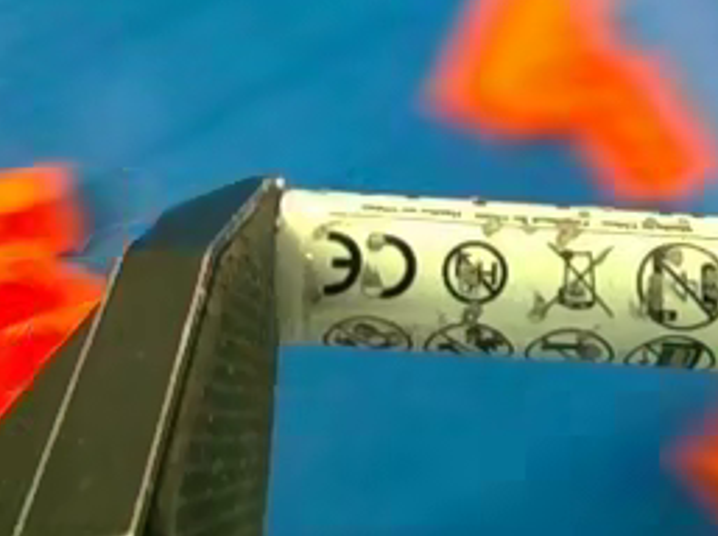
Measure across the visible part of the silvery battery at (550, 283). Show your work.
Physical size ≈ 1.3 cm
Opposite edges: (546, 358), (555, 208)
Size in pixels = √((555 - 546)² + (358 - 208)²) = 150 px
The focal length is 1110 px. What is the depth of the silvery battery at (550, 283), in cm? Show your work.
Depth = focal length × physical size / size in pixels = 1110 × 1.3 / 150 = 9.6 cm
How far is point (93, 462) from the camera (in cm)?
6.4
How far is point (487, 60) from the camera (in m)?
0.212
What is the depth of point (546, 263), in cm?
9.5
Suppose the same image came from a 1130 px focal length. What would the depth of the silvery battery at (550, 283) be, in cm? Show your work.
Depth = focal length × physical size / size in pixels = 1130 × 1.3 / 150 = 9.8 cm
